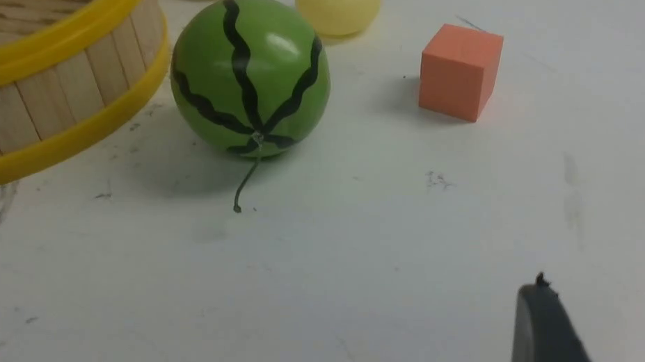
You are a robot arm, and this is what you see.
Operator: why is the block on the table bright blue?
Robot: the block isn't blue, it's orange-red.
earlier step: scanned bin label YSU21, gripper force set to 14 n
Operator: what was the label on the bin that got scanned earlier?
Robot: the scanned bin label was YSU21.
Operator: Guess how far the watermelon ball at pixel (249, 76) is from the lens. Answer in a sentence.
Robot: It's about 278 mm away.
Operator: The point at (631, 51) is further than the point at (300, 124) by how much? Answer in a sentence.
Robot: My estimate is 82 mm.
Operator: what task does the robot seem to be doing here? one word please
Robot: grasping
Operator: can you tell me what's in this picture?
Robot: a green watermelon-style ball with dark stripes sits on a scuffed white surface next to an orange-red block, with part of a yellow-rimmed wooden container, a yellow rounded object and a dark gripper tip at the edges.
